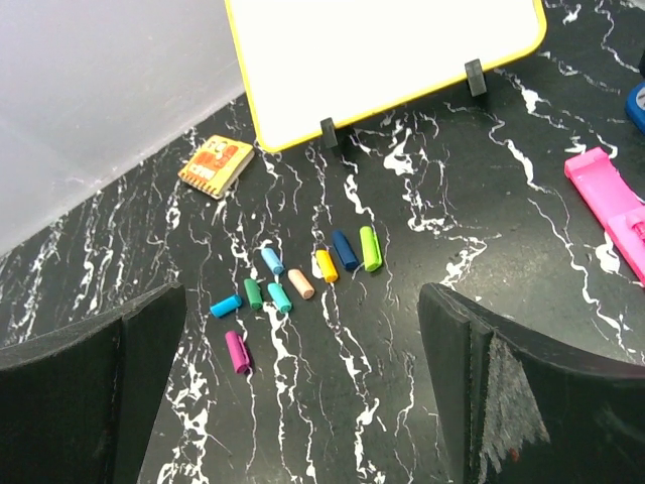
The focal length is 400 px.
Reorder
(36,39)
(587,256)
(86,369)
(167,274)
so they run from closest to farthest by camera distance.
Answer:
(86,369) → (587,256) → (167,274) → (36,39)

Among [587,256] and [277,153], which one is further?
[277,153]

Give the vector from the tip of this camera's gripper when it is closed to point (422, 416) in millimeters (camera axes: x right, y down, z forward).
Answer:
(75, 99, 117)

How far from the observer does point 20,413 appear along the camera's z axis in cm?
6.5

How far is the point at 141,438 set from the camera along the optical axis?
0.360 feet

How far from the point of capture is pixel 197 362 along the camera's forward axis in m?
0.39

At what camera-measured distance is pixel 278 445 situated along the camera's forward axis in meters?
0.31

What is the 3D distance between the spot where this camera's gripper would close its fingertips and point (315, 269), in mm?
223

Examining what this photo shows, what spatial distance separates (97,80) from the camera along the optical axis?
1.876ft

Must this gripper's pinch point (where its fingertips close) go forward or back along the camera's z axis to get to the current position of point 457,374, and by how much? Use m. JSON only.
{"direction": "back", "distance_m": 0.039}

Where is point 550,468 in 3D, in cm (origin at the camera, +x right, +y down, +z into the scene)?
(4.2, 4.1, 7.2)

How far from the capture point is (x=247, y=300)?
39.5cm

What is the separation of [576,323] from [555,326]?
1.2cm

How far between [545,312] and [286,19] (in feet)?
1.25

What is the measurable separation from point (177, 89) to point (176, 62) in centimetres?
4.3

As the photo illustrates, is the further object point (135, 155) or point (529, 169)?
point (135, 155)

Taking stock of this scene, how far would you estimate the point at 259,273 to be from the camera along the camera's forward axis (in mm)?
406

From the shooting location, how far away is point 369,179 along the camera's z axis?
0.39 meters

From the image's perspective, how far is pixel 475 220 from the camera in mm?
316

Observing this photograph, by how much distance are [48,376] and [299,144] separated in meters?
0.43

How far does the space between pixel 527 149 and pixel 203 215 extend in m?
0.37

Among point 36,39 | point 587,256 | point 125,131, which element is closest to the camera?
point 587,256

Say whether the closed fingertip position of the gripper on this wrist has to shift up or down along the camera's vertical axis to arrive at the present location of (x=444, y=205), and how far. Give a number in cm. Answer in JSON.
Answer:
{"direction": "up", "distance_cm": 5.1}

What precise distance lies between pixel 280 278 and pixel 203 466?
174mm

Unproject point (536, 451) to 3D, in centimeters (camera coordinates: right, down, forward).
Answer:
(4.0, 3.8, 7.3)

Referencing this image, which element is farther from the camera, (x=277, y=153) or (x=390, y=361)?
(x=277, y=153)

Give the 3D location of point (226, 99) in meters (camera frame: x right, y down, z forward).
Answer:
(-0.152, -0.229, 0.617)
